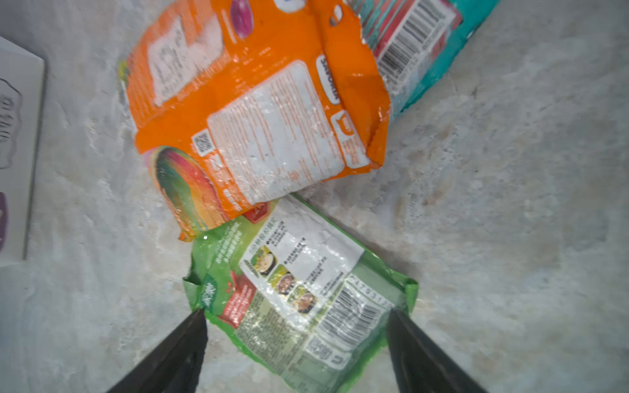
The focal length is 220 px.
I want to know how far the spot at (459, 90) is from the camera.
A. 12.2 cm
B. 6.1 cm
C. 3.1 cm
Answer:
A.
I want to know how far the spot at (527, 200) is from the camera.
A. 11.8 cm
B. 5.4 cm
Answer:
A.
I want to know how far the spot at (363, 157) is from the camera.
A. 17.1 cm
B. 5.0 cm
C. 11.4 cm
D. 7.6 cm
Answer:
C.
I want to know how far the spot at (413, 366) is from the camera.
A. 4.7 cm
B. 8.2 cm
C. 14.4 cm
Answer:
B.
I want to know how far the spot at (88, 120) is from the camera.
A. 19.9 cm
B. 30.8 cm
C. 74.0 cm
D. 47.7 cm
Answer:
A.
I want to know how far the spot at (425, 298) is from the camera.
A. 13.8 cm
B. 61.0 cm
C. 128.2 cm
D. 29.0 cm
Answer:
A.
